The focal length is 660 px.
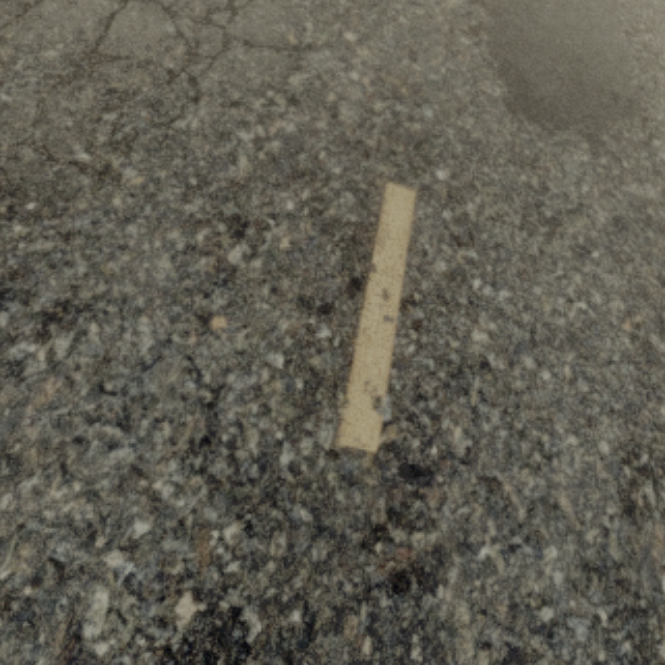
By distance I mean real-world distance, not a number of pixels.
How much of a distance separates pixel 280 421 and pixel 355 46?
2.54m

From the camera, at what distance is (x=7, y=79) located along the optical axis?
11.1ft

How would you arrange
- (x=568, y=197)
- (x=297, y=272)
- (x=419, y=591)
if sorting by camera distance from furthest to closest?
(x=568, y=197) > (x=297, y=272) > (x=419, y=591)

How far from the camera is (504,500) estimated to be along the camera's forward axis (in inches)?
117

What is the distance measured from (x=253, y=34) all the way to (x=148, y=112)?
947mm

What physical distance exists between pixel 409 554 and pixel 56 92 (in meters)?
2.78

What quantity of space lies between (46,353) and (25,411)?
0.24 m

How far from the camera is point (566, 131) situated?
13.9 feet

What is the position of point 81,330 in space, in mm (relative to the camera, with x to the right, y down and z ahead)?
(-1010, -36, 2884)

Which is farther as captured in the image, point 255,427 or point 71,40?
point 71,40

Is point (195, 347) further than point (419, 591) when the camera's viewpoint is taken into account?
Yes

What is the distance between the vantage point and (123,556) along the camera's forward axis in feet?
8.42

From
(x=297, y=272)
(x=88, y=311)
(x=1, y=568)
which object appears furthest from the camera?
(x=297, y=272)

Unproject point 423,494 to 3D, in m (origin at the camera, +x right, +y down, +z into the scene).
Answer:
(0.40, 0.65, 2.90)

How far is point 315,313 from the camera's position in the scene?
3151 millimetres

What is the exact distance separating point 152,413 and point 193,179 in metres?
1.21

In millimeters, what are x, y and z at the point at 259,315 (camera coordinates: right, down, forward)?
(-314, -97, 3085)

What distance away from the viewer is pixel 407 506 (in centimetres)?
286

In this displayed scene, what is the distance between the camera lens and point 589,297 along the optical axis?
3.61 m

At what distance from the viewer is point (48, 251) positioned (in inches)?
118

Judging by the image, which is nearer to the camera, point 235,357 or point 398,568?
point 398,568

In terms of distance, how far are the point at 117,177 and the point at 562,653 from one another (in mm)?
2831

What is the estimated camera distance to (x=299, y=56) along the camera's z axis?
3917mm
